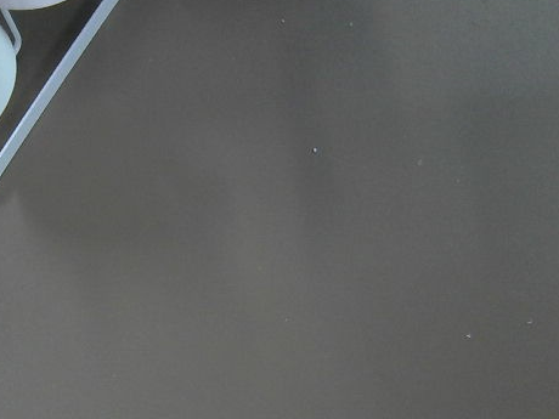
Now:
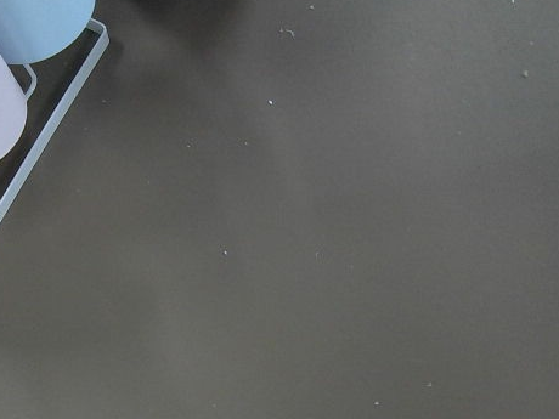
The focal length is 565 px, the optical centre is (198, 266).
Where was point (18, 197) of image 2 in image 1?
[81, 60]
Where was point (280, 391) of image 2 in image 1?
[361, 312]
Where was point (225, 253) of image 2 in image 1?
[314, 150]
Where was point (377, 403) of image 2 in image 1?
[468, 336]
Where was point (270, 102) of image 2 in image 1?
out of view
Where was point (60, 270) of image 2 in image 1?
[123, 150]
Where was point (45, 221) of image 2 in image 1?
[110, 92]
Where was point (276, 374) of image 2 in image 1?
[359, 292]
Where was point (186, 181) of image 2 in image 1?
[277, 61]
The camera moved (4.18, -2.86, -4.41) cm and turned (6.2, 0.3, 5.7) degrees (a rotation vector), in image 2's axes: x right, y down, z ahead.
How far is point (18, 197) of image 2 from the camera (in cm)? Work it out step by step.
Match in image 1: (81, 60)
Lens distortion: small
With the camera's turn undone = (81, 60) rotated by (-6.2, -0.3, -5.7) degrees = (65, 139)
Disparity in y = 139 - 197 = -58 px
Pixels from centre = 139 - 266 = -127 px
Depth = (focal length · move down - pixels from centre · move ahead) / disparity = (565 · (-2.86) - (-127) · (-4.41)) / (-58) = (-1615.9 - 560.07) / (-58) = -2175.97 / (-58) = 37.5 cm
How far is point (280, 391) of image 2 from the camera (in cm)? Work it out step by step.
Match in image 1: (361, 312)
Lens distortion: small
With the camera's turn undone = (361, 312) rotated by (-6.2, -0.3, -5.7) degrees = (367, 358)
Disparity in x = 367 - 280 = 87 px
Pixels from centre = 367 - 198 = 169 px
Depth = (focal length · move right - pixels from centre · move ahead) / disparity = (565 · 4.18 - 169 · (-4.41)) / 87 = (2361.7 - (-745.29)) / 87 = 3106.99 / 87 = 35.7 cm
